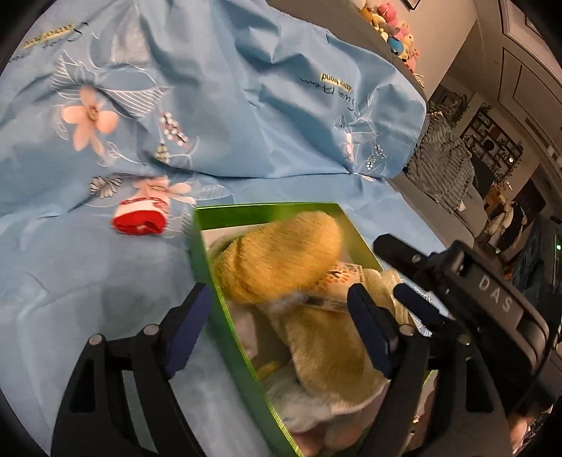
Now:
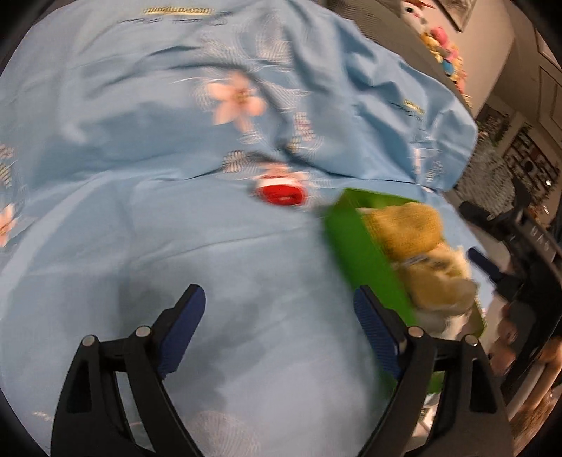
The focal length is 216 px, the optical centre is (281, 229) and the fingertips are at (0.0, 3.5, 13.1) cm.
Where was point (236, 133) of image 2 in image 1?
[95, 155]
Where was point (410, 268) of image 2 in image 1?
[285, 315]
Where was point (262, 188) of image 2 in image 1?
[115, 219]
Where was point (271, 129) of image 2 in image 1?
[130, 142]
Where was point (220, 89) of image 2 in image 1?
[72, 112]
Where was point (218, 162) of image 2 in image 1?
[86, 190]
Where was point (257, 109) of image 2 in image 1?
[108, 124]
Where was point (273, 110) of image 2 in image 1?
[127, 119]
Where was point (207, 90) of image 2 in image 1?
[62, 116]
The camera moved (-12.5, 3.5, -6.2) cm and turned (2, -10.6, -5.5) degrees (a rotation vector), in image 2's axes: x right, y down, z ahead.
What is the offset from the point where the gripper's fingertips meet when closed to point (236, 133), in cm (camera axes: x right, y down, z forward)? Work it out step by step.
In image 1: (95, 155)
Lens distortion: too large to triangulate
Depth ≈ 28.9 cm
Right of the camera ≈ -6.6 cm
Down from the camera ≈ -14.2 cm
Offset = (right, down, depth) - fingertips = (-6.6, -14.2, 28.9) - (0.0, 3.5, 13.1) = (-6.6, -17.7, 15.8) cm
Would closing now pinch that exact spot? no
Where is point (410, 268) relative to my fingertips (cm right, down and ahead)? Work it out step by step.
In image 1: (285, 315)
Lens distortion: too large to triangulate
Depth ≈ 21.7 cm
Right of the camera ≈ 15.1 cm
Down from the camera ≈ 4.5 cm
Offset = (right, down, depth) - fingertips = (15.1, 4.5, 21.7) - (0.0, 3.5, 13.1) = (15.1, 1.0, 8.6) cm
Would closing now pinch that exact spot? no
